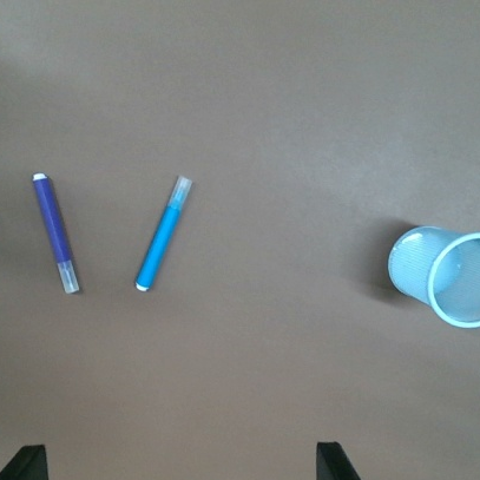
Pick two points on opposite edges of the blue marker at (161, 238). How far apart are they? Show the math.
Actual size ≈ 13.2 cm
Opposite edges: (140, 290), (186, 178)
Apparent size = √((186 - 140)² + (290 - 178)²) = 121 px
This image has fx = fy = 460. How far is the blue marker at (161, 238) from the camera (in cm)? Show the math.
Depth = focal length · actual size / apparent size = 460 · 13.2 / 121 = 50.2 cm
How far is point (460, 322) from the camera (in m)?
0.428
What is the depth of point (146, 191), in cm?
49.3
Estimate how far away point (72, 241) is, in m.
0.505
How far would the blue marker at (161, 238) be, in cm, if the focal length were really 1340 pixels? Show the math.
Depth = focal length · actual size / apparent size = 1340 · 13.2 / 121 = 146.2 cm
